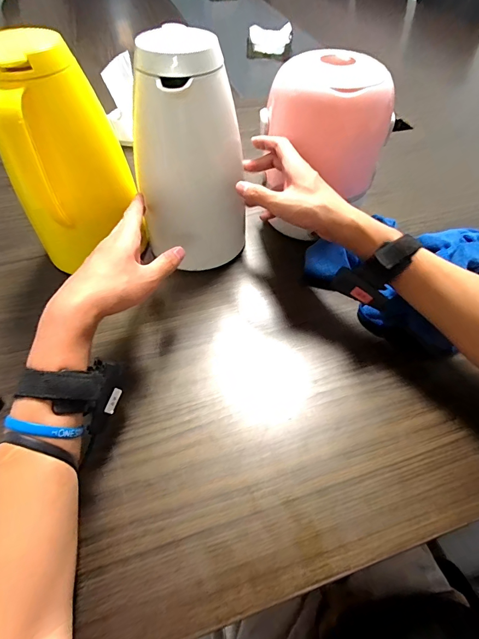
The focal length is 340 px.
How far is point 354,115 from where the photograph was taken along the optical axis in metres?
0.41

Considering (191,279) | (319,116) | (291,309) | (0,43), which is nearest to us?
(0,43)

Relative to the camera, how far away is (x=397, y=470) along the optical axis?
1.118ft

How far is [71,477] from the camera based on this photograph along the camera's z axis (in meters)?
0.27

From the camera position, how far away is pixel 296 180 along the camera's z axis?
1.241ft

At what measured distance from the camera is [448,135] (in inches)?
66.37

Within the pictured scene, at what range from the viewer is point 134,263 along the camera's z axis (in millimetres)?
331

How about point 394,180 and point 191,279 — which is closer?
point 191,279

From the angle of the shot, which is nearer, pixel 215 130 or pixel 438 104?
pixel 215 130

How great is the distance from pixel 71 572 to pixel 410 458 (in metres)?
0.32

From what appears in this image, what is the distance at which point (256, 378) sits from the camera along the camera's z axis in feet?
1.32

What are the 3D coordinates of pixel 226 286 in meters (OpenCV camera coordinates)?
(-0.020, -0.049, 0.494)

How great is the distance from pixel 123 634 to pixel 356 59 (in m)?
0.63

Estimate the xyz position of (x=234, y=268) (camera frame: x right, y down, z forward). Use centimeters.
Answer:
(-0.7, -7.9, 51.8)

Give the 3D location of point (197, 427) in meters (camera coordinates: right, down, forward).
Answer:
(-0.047, 0.118, 0.370)

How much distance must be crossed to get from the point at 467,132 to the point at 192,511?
6.569 ft

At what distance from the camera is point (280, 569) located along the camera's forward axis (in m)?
0.29

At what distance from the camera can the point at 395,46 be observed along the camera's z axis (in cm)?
169.3

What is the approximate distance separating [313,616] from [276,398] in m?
0.30

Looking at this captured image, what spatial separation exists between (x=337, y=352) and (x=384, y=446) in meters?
0.12

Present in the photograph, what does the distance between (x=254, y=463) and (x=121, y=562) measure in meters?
0.14

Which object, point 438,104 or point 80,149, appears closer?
point 80,149

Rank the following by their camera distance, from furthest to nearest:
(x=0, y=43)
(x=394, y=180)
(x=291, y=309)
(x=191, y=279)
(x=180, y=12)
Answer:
(x=180, y=12) > (x=394, y=180) > (x=291, y=309) > (x=191, y=279) > (x=0, y=43)
